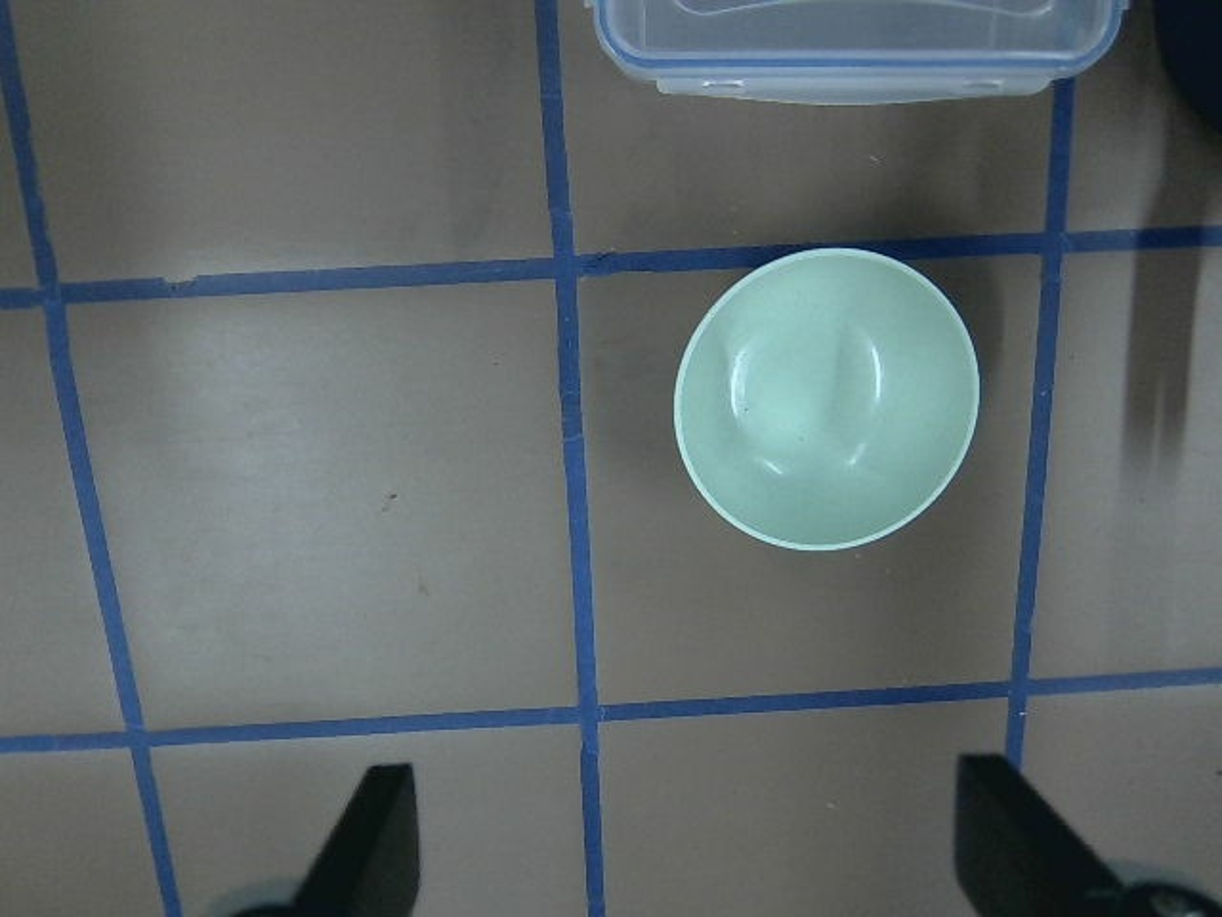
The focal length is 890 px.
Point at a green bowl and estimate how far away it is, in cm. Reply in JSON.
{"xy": [829, 383], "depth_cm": 44.1}
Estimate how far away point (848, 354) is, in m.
0.436
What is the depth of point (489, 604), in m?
0.468
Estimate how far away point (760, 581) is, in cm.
46.9
